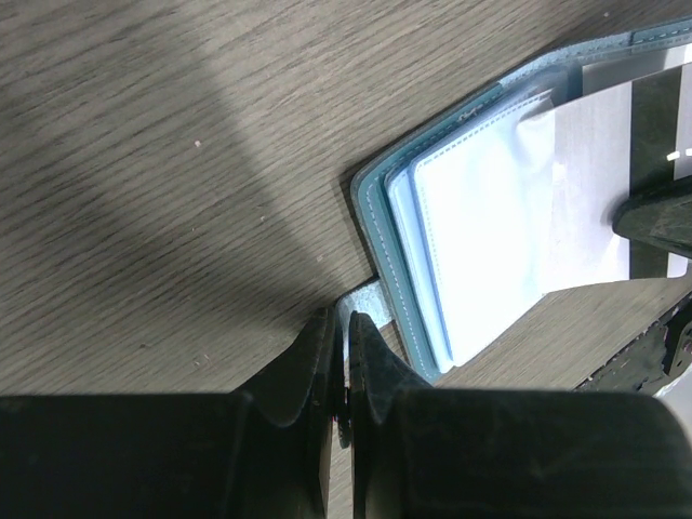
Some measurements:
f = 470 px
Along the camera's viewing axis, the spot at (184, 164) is 10.6 centimeters out.
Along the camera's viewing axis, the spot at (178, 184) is 10.7 centimeters out.
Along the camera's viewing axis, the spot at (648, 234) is 16.3 centimeters out.
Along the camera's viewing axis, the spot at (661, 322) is 32.2 centimeters out.
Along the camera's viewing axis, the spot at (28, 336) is 10.6 centimeters out.
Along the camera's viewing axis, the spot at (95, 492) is 3.0 centimeters out.
